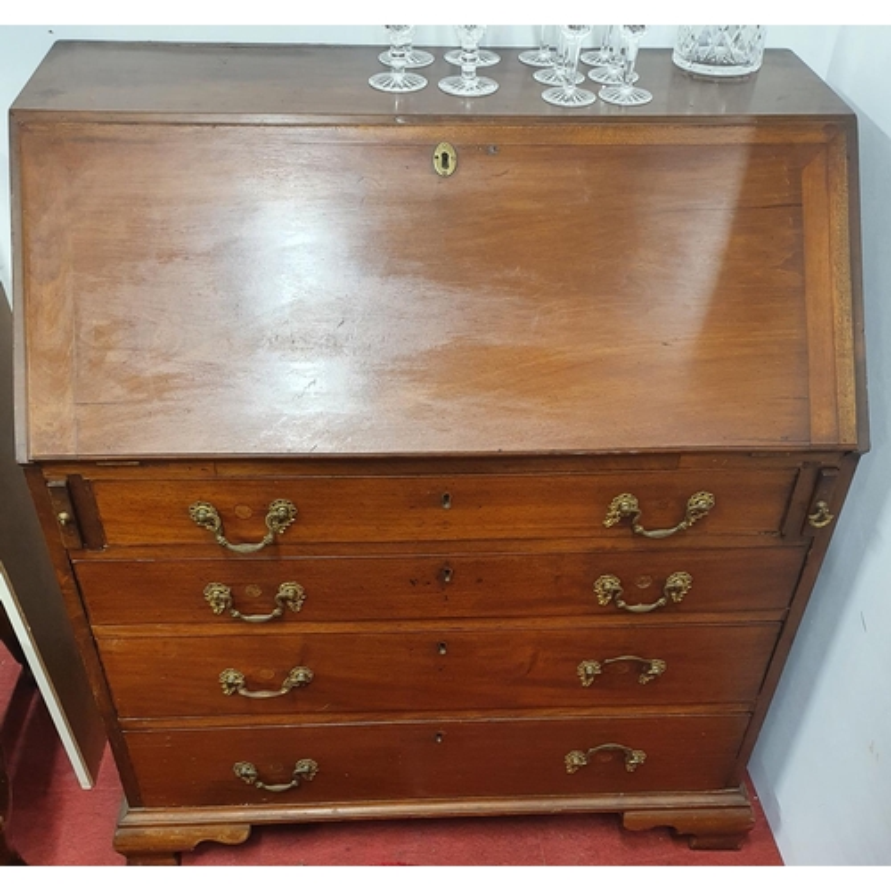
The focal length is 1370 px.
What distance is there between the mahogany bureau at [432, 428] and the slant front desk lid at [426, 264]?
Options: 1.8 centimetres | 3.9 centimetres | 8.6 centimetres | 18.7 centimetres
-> 18.7 centimetres
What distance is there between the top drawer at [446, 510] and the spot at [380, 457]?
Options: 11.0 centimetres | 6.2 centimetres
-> 11.0 centimetres
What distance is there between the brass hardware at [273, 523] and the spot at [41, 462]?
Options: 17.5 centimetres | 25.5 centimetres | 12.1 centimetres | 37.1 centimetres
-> 25.5 centimetres
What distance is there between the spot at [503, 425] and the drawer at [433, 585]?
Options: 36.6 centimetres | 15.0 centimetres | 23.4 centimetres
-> 23.4 centimetres
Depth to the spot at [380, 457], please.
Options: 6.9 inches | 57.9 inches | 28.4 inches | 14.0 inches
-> 57.9 inches
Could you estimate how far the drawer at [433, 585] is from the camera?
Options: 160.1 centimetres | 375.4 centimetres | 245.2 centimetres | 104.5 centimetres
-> 160.1 centimetres
